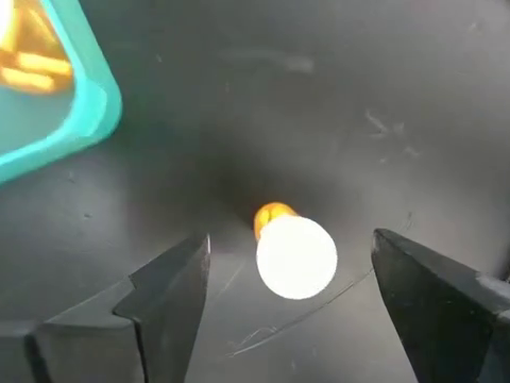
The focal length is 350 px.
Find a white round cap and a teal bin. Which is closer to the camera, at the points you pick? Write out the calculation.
White round cap: pixel (296, 259), depth ≈ 12.5 cm
Teal bin: pixel (2, 131), depth ≈ 16.0 cm
Comparison: 12.5 < 16.0
Closer to the camera: white round cap
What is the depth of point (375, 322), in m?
0.193
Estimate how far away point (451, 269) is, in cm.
7.5
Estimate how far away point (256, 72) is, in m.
0.171
